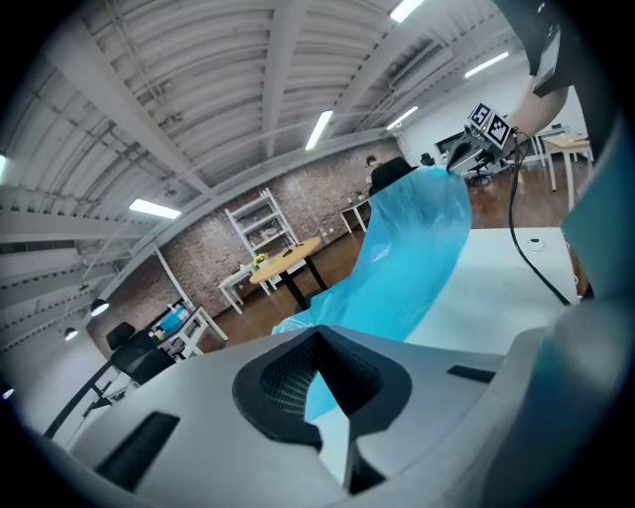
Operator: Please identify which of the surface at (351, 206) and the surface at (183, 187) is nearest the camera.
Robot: surface at (183, 187)
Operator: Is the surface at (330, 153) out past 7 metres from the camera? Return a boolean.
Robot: False
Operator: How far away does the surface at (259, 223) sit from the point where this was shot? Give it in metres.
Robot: 3.02
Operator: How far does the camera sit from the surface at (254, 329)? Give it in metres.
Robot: 2.05
